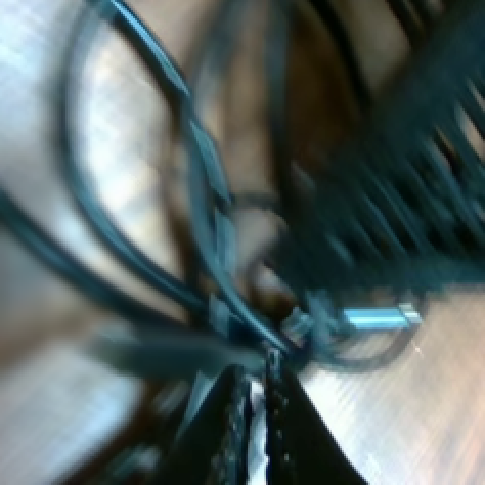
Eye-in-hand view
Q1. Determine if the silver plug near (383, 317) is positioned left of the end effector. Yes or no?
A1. No.

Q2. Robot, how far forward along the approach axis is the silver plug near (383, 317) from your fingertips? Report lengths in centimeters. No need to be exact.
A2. The silver plug near (383, 317) is 6 cm ahead.

